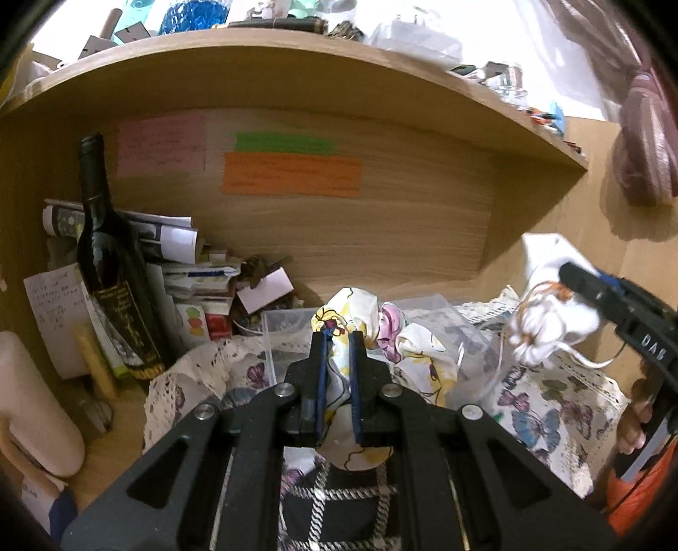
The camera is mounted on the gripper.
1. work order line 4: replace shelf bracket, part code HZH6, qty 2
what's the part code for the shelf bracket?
HZH6
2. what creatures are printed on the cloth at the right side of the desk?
butterflies
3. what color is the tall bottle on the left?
dark, nearly black
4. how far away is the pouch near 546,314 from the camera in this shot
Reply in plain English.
Close to 12.9 cm.
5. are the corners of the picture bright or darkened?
darkened
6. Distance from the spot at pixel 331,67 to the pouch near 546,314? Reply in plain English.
About 23.0 cm, straight-line.
